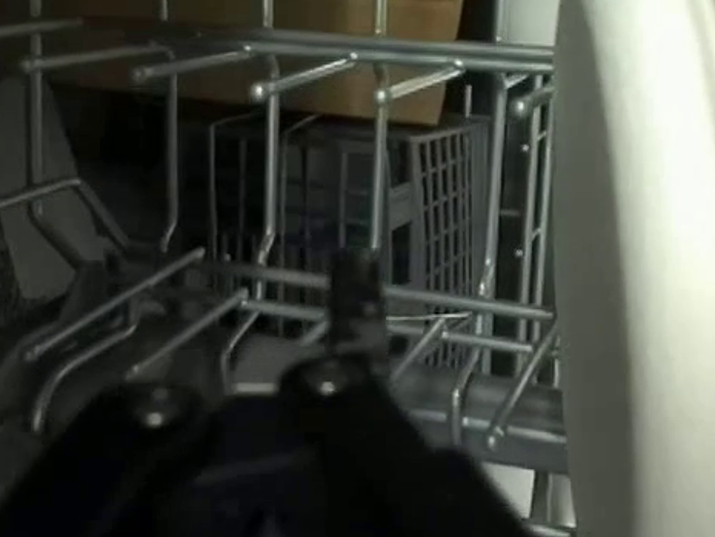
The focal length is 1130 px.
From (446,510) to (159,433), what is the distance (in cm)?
3.2

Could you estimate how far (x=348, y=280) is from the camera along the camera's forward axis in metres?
0.15

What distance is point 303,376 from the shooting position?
0.411 ft

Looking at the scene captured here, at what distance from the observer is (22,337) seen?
12.60 inches

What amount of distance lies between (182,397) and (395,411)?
0.02m

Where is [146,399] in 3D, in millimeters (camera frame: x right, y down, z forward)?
(-22, 13, 118)

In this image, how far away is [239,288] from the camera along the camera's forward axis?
354 mm

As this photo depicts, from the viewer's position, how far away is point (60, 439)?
11.4 cm

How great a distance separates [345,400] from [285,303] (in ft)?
0.78

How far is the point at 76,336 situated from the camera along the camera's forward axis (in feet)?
1.07

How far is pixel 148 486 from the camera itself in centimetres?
10.7

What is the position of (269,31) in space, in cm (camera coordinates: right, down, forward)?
(-2.5, -6.8, 31.7)

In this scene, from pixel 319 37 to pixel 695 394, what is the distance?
0.628 ft

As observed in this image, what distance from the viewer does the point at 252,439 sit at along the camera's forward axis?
0.402 ft

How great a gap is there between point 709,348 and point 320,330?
8.10 inches

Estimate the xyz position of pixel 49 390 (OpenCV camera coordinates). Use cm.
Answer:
(-8.4, 3.3, 30.9)

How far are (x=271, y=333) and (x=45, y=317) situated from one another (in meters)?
0.07

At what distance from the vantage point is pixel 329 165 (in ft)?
1.79
